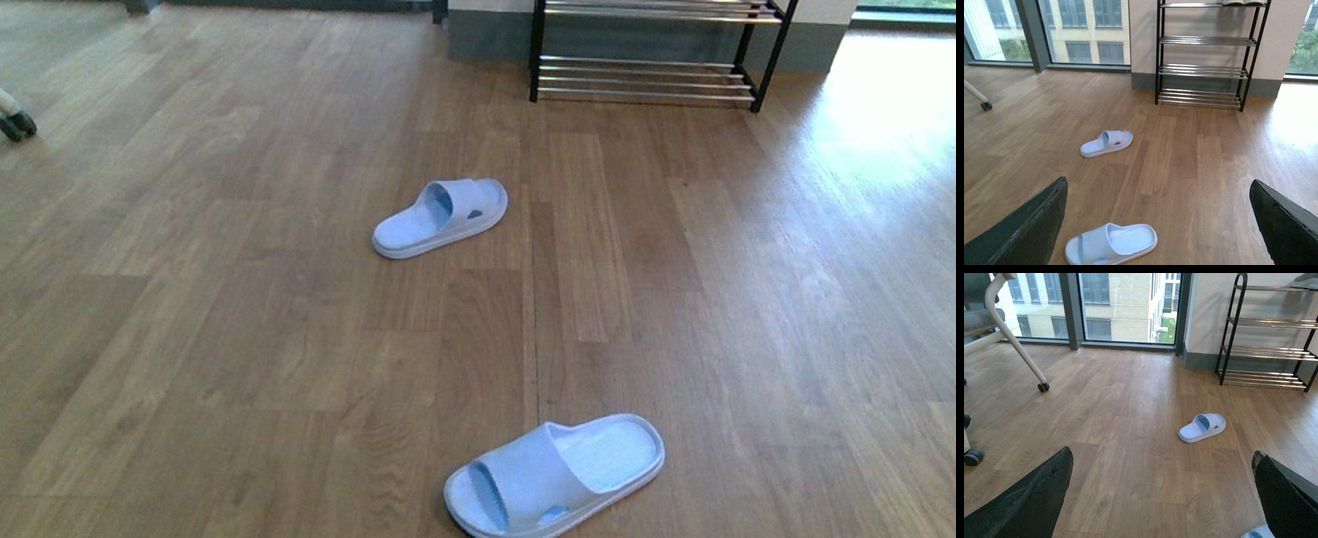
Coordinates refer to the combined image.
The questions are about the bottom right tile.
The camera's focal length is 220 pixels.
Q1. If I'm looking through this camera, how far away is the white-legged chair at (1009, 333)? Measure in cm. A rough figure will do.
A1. 100

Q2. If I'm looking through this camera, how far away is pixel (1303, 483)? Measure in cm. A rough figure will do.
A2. 7

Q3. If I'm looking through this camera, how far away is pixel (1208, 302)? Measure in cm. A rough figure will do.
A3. 138

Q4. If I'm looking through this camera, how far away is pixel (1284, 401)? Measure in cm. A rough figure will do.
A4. 113

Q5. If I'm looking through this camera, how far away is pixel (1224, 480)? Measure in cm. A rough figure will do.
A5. 70

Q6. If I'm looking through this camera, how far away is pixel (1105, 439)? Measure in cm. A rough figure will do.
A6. 86

